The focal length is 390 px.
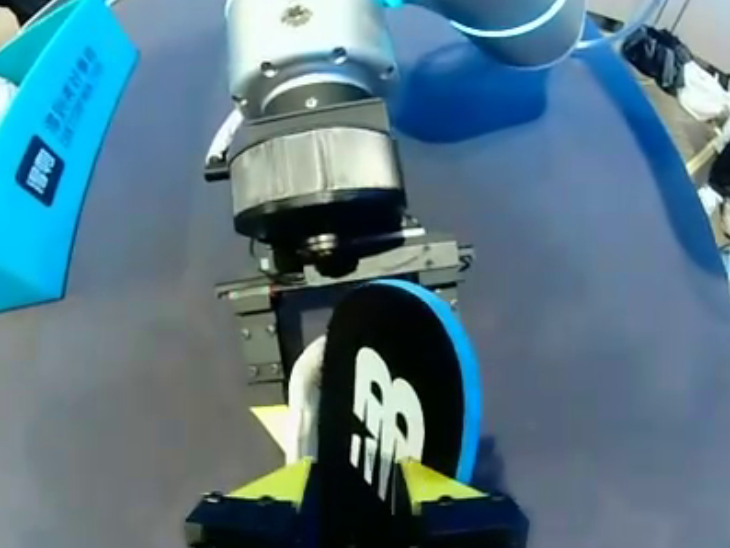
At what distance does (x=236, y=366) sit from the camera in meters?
0.257

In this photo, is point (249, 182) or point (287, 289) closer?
point (249, 182)

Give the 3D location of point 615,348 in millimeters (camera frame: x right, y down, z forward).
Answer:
(188, 51, 244)

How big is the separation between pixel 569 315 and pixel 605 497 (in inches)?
5.48

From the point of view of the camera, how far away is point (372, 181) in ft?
0.426

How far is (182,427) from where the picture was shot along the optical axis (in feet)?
0.795

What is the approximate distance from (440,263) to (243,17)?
6.72 inches

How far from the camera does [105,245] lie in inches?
12.00

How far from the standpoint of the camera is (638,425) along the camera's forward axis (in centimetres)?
22.1

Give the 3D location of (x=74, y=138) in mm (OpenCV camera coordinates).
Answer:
(-303, -152, 308)

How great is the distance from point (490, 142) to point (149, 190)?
1.027 feet

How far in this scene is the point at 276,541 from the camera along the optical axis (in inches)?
2.77

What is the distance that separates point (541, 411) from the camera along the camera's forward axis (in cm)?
23.3

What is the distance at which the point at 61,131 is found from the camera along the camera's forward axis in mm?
286

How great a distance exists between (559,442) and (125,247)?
383mm

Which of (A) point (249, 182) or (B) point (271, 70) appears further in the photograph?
(B) point (271, 70)

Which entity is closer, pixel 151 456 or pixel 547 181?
pixel 151 456
